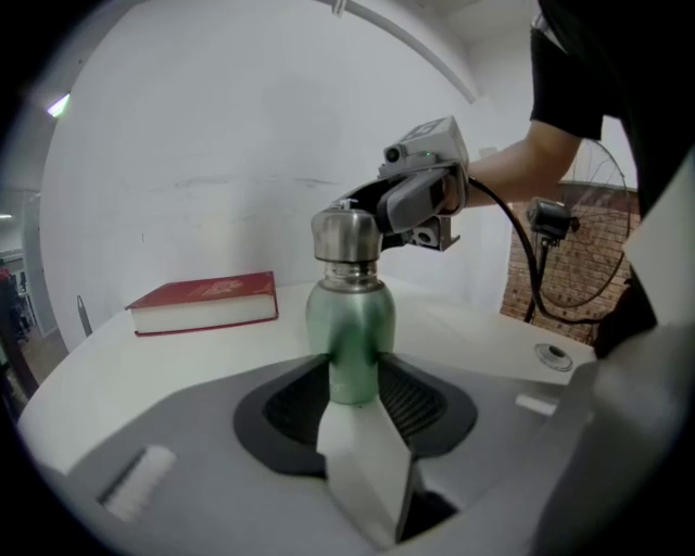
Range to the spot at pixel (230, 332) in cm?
21.9 cm.

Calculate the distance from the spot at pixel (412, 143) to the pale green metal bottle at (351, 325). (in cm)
19.9 cm.

